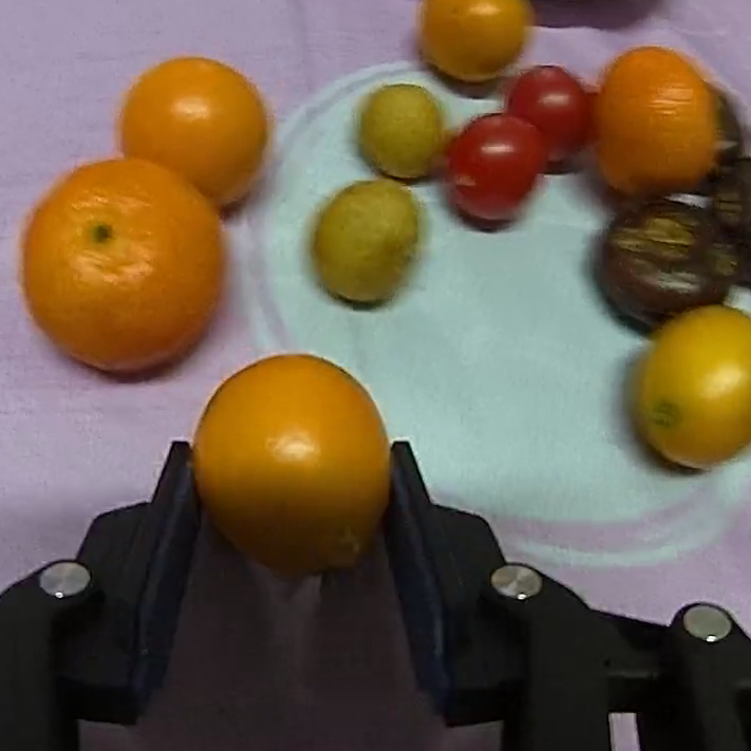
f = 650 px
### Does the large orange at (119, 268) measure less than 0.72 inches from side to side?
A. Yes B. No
B.

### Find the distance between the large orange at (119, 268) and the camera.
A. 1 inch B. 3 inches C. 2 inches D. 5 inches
D.

